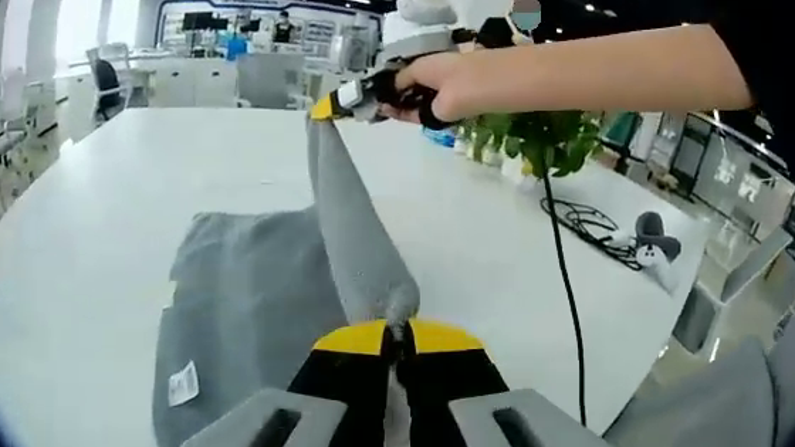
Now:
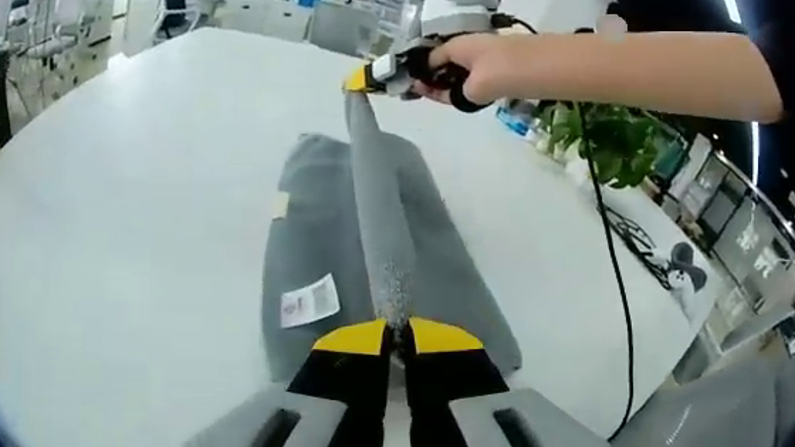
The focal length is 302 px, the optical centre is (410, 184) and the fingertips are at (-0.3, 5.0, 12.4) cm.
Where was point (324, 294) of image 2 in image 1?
[192, 376]
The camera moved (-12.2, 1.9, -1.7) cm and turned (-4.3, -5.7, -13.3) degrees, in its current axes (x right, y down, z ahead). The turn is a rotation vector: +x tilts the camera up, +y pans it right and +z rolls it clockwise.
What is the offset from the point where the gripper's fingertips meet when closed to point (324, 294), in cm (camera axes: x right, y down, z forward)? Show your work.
Match in image 1: (192, 376)
Lens distortion: too large to triangulate
Depth by eye ≈ 19.9 cm
Right of the camera ≈ -6.1 cm
Down from the camera ≈ 7.8 cm
Offset = (right, down, depth) - fingertips = (-6.1, 7.8, 19.9) - (-0.3, 5.0, 12.4) = (-5.8, 2.8, 7.5) cm
If I closed now, would that point be between the fingertips? no
